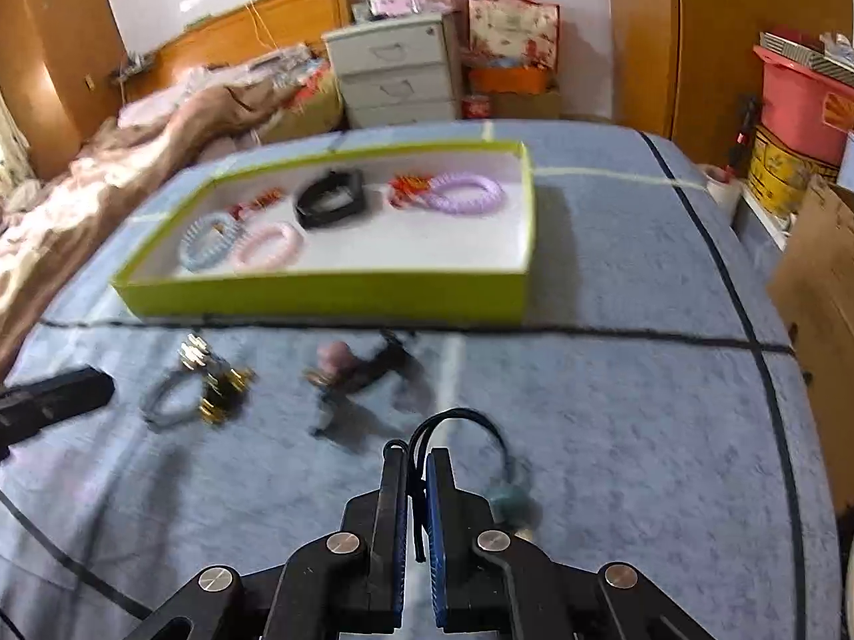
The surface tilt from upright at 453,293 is 0°.
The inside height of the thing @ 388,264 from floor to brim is 3.1 centimeters.
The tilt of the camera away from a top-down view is 45°.
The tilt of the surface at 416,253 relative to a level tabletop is 1°.
